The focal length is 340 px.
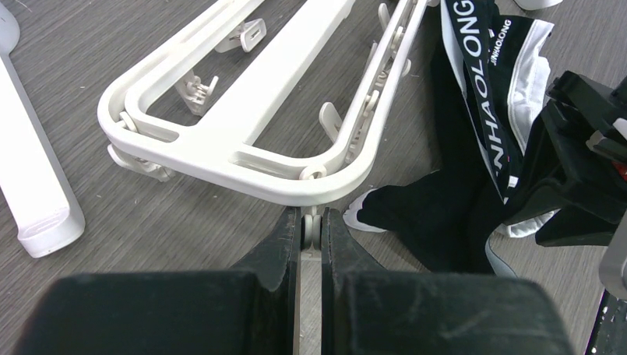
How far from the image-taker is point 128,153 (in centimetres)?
14.7

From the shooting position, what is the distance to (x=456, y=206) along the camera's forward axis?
0.830 ft

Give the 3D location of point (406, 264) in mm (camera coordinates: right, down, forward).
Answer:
(71, 66, 257)

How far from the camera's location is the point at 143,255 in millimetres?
225

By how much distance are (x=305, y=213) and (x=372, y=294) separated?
100 mm

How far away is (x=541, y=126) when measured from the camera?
19.9 centimetres

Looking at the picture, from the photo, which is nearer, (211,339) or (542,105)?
(211,339)

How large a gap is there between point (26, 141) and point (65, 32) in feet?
0.339

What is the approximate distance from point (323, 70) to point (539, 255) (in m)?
0.243

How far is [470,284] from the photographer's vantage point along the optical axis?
34 mm

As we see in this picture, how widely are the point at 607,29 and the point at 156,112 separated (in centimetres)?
50.3

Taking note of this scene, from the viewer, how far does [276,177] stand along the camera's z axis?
135mm

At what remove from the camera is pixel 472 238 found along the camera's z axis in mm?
254

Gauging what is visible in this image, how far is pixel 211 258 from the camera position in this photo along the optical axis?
23.2 centimetres

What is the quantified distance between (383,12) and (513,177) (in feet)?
0.574

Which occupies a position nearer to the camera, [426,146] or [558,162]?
[558,162]

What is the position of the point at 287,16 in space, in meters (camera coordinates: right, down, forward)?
(-0.024, -0.149, 0.310)

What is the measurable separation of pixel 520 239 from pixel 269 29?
28.5 centimetres

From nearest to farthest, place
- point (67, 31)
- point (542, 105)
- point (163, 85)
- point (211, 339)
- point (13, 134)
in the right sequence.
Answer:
point (211, 339) < point (163, 85) < point (13, 134) < point (67, 31) < point (542, 105)

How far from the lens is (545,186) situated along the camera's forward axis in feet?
0.563

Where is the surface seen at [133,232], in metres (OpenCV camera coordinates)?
(-0.122, 0.037, 0.228)

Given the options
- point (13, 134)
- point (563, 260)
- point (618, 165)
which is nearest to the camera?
point (618, 165)

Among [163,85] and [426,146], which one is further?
[426,146]
